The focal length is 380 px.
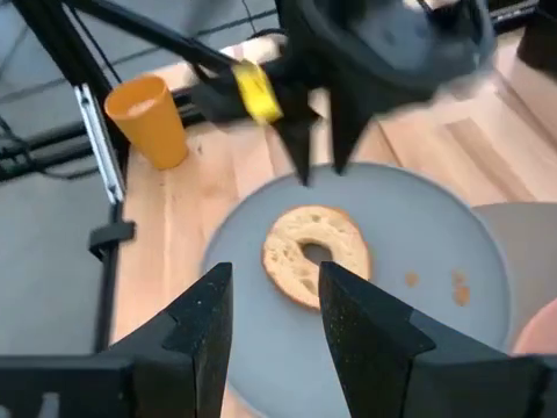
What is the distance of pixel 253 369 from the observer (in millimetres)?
313

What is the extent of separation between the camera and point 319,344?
0.320 m

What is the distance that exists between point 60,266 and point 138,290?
1276mm

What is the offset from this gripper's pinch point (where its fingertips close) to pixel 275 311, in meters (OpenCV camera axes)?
(-0.004, 0.073, 0.234)

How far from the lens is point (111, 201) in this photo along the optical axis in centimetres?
47.6

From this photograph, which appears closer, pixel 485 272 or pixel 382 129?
pixel 485 272

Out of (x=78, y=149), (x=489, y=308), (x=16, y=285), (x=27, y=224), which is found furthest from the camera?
(x=27, y=224)

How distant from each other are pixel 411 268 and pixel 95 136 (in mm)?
401

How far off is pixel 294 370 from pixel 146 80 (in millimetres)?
365

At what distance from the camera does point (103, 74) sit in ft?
1.535

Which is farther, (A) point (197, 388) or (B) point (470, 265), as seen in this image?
(B) point (470, 265)

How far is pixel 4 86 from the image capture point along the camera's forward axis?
2533 millimetres

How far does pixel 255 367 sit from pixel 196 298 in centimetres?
26.2

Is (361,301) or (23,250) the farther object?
(23,250)

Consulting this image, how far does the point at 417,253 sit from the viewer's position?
35.4 cm

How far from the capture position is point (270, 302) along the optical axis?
13.76 inches

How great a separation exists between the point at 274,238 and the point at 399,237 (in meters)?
0.117

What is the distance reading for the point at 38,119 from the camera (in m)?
2.168

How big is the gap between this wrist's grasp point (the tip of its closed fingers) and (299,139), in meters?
0.173

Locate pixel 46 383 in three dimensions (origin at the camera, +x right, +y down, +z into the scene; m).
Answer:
(-0.022, 0.017, 0.034)

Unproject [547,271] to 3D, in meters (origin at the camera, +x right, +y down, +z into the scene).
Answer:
(0.219, 0.051, 0.330)

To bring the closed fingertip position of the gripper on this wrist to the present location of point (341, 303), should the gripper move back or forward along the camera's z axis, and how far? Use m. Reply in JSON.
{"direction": "back", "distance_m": 0.020}

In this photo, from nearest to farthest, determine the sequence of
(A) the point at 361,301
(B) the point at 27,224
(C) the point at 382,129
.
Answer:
(A) the point at 361,301
(C) the point at 382,129
(B) the point at 27,224

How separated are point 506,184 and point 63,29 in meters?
0.494

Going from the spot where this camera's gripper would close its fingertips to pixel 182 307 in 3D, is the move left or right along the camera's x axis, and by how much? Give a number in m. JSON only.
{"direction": "left", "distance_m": 0.020}

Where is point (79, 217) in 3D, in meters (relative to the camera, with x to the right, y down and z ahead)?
(-0.870, 0.038, 1.582)

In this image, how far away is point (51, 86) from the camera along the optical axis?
2385mm
